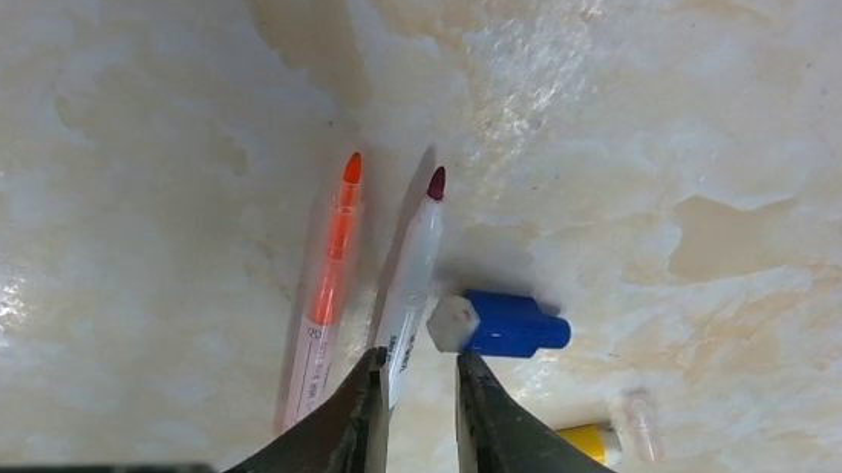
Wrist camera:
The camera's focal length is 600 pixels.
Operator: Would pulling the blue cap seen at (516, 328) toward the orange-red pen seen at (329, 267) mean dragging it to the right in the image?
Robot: no
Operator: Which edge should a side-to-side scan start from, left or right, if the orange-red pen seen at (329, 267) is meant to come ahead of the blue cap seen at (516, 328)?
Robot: left
